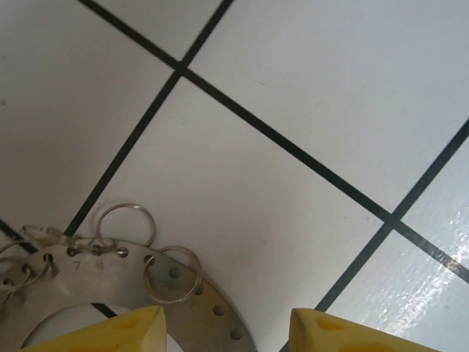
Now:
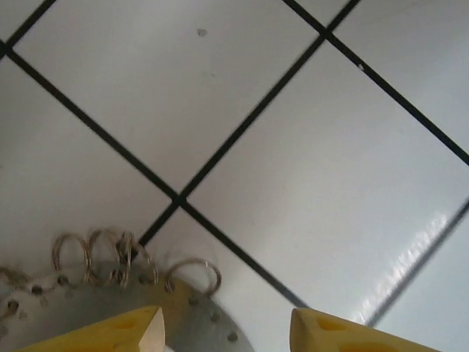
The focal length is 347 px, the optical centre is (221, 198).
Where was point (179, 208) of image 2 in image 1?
[181, 77]
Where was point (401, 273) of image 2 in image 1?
[454, 127]
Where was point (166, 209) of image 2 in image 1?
[168, 80]
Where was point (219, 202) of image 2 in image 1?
[224, 65]
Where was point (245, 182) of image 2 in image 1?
[252, 38]
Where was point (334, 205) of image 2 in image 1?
[362, 52]
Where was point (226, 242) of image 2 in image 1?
[236, 109]
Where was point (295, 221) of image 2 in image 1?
[314, 76]
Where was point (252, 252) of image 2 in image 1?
[266, 118]
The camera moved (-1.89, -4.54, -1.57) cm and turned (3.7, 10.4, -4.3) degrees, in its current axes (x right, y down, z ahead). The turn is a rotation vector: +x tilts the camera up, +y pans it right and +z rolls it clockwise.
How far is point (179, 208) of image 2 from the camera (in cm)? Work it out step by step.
Match in image 1: (181, 77)
Lens distortion: small
With the camera's turn undone = (181, 77) rotated by (-3.7, -10.4, 4.3) degrees = (125, 93)
Parallax in y = 93 - 208 = -115 px
Pixels from centre = 93 - 198 = -105 px
Depth = (focal length × move down - pixels from centre × move ahead) / parallax = (347 × (-4.54) - (-105) × (-1.57)) / (-115) = (-1575.38 - 164.85) / (-115) = -1740.23 / (-115) = 15.1 cm
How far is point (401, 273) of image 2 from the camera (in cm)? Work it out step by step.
Match in image 1: (454, 127)
Lens distortion: small
With the camera's turn undone = (454, 127) rotated by (-3.7, -10.4, 4.3) degrees = (373, 169)
Parallax in y = 169 - 273 = -104 px
Pixels from centre = 169 - 198 = -29 px
Depth = (focal length × move down - pixels from centre × move ahead) / parallax = (347 × (-4.54) - (-29) × (-1.57)) / (-104) = (-1575.38 - 45.53) / (-104) = -1620.91 / (-104) = 15.6 cm
